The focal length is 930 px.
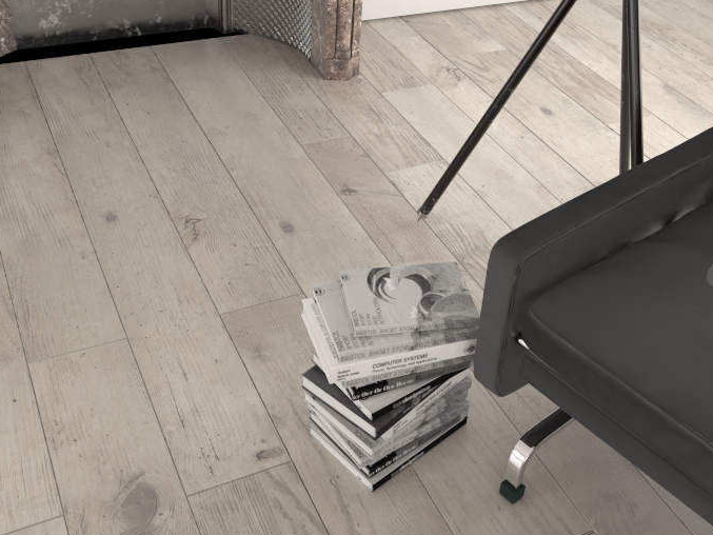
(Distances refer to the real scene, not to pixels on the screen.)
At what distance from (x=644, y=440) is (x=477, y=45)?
2.40 meters

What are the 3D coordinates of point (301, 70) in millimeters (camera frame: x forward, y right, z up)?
(3333, -199, 713)

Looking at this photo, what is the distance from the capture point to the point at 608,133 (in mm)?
3098

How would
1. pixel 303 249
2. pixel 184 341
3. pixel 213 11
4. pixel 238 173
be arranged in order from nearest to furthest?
pixel 184 341, pixel 303 249, pixel 238 173, pixel 213 11

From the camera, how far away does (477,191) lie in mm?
2772

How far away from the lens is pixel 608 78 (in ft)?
11.3

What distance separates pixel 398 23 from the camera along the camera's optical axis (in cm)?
371

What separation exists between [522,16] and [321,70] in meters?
1.07

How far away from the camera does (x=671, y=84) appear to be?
3423 millimetres

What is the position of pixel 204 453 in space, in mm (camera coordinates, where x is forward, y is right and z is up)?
(1960, -305, -373)

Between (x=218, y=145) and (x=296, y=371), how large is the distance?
3.29 ft

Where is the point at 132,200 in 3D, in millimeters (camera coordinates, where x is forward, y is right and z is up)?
(2637, -625, 189)

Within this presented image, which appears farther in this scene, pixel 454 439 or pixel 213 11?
pixel 213 11

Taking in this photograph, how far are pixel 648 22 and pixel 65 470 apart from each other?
3062 mm

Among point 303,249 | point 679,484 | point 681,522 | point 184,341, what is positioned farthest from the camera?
point 303,249

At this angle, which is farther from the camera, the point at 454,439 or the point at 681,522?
the point at 454,439

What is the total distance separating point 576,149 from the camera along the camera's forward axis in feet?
9.85

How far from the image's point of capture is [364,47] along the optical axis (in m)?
3.51

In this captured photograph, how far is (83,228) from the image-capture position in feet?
8.29

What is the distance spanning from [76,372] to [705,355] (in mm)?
1335

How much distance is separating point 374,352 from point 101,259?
984 mm

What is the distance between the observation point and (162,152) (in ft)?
9.33

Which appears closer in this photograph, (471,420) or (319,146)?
(471,420)
